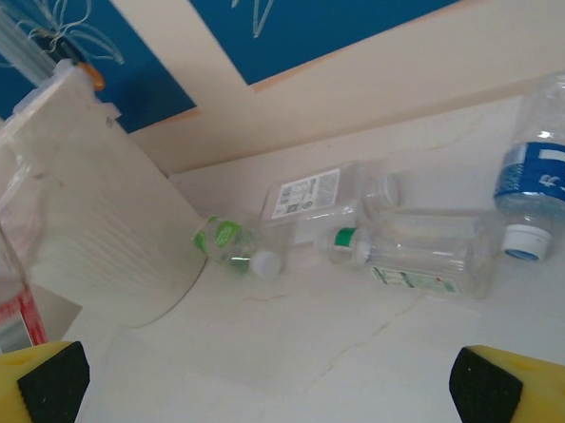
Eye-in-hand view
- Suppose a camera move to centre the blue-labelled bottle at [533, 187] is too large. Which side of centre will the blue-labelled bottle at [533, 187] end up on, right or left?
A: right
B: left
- B: left
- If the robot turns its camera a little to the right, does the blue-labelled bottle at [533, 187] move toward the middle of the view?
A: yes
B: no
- A: yes
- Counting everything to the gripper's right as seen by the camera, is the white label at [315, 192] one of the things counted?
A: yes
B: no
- A: yes
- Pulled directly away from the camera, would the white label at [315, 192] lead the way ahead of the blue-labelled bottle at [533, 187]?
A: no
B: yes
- B: yes
